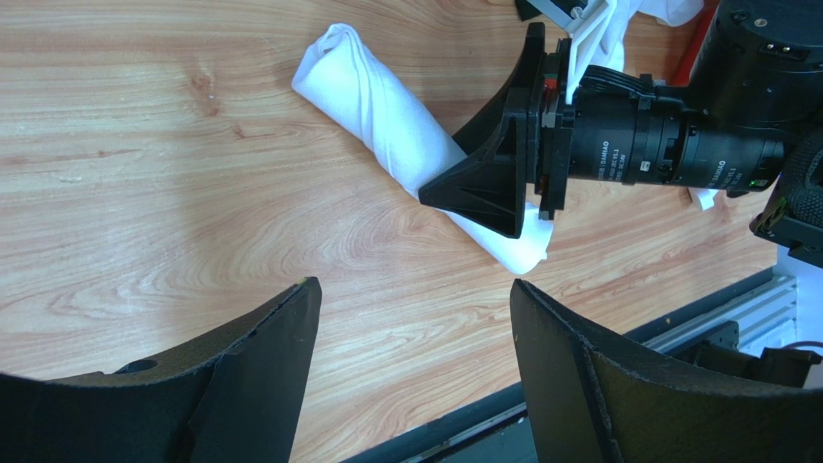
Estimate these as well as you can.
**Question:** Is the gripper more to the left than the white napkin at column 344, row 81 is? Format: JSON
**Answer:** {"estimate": false}

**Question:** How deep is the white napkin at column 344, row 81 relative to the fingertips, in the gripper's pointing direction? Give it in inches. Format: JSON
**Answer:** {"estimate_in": 6.5}

